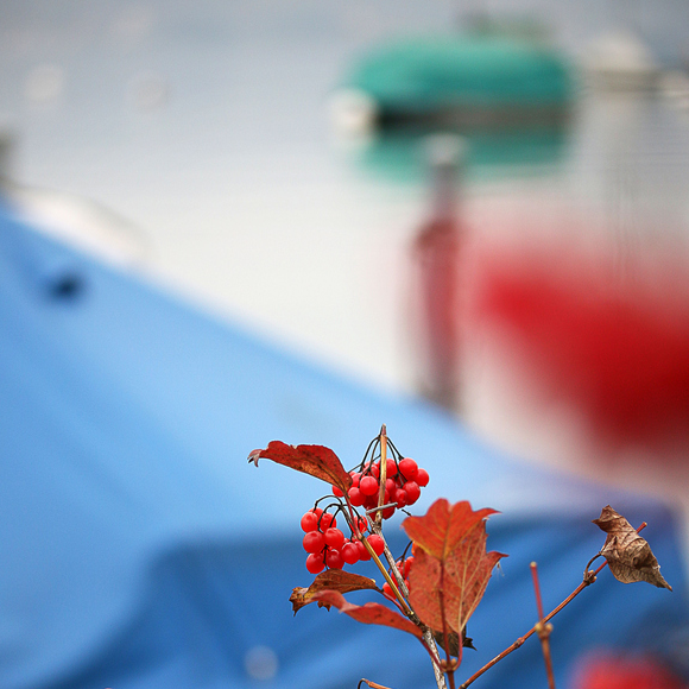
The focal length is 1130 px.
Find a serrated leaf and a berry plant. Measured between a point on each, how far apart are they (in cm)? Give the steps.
Serrated leaf: pixel (367, 612), depth ≈ 67.5 cm
Berry plant: pixel (441, 631), depth ≈ 70.0 cm
Difference in the image plane ≈ 4.9 cm
Depth difference = 70.0 - 67.5 = 2.5 cm
Total distance = sqrt(difference in the image plane^2 + depth difference^2) = sqrt(4.9^2 + 2.5^2) = 5.5 cm
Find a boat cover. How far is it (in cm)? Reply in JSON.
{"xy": [201, 552], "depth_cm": 303.3}
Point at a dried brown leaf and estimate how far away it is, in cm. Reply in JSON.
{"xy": [305, 461], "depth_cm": 72.3}
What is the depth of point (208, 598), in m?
3.055
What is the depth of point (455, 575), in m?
0.699
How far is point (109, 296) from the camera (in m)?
3.895
